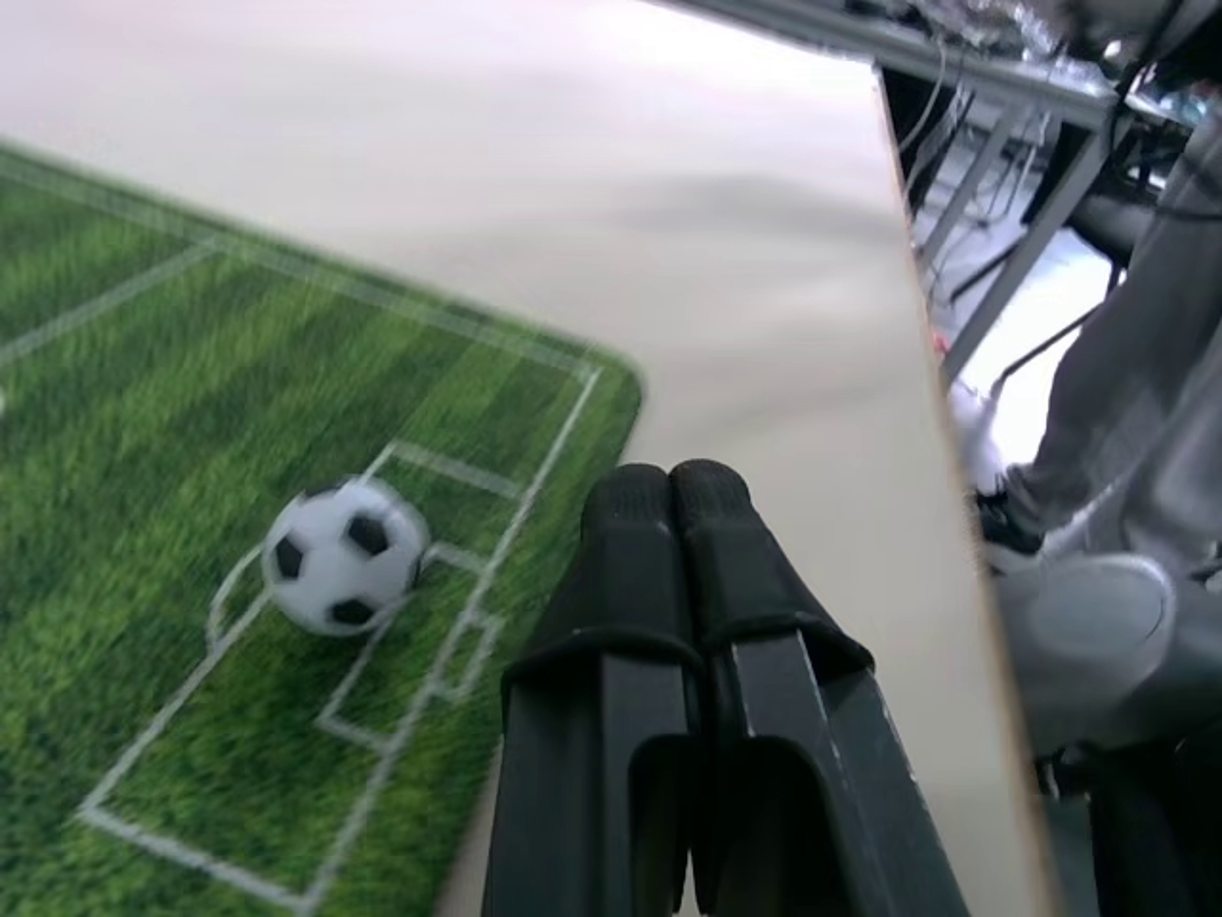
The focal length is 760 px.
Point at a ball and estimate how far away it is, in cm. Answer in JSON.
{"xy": [346, 554], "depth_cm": 11.6}
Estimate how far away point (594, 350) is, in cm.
21.1
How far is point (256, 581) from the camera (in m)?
0.128
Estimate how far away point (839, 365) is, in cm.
23.9
